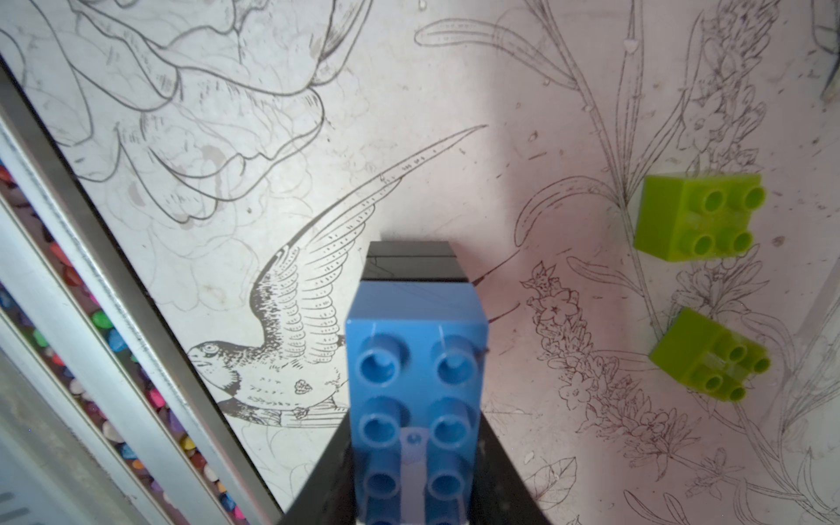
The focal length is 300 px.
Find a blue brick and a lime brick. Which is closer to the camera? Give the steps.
Blue brick: at (415, 325), depth ≈ 6.6 cm
Lime brick: at (695, 214), depth ≈ 11.4 cm
Compare the depths: 6.6 < 11.4
Closer: blue brick
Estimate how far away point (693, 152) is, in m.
0.13
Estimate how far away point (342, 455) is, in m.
0.07
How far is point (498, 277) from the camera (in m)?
0.14
